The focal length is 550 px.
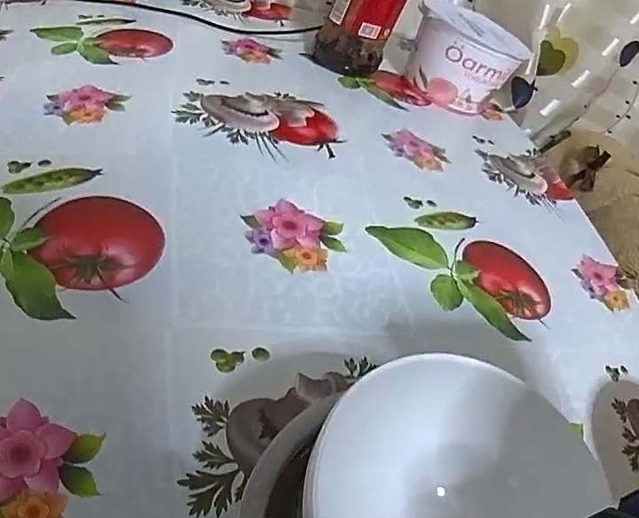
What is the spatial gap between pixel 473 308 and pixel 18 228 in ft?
0.817

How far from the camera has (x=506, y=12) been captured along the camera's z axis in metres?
0.556

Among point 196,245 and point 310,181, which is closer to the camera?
point 196,245

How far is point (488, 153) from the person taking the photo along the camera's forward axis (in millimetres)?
471

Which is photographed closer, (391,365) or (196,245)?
(391,365)

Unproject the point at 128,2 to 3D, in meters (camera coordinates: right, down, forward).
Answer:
(-0.188, -0.274, 0.492)

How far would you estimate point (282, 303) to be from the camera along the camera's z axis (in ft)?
0.852

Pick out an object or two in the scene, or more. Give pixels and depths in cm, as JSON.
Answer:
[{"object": "red-lidded jar", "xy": [374, 5], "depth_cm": 43.7}, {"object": "yogurt tub", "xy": [472, 58], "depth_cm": 46.4}, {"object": "white plate", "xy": [467, 483], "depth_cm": 16.3}]

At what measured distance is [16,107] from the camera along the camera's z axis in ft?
1.037

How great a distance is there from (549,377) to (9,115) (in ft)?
1.213

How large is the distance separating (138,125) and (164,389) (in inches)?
7.62

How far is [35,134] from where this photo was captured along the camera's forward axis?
0.983ft

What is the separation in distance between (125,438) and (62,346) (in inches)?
1.96

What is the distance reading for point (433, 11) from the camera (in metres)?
0.462

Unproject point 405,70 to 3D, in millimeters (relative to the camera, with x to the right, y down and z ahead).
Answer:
(84, -197, 531)

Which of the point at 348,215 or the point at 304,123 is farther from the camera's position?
the point at 304,123

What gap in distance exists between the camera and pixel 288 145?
364 mm

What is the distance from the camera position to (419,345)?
27.0 centimetres
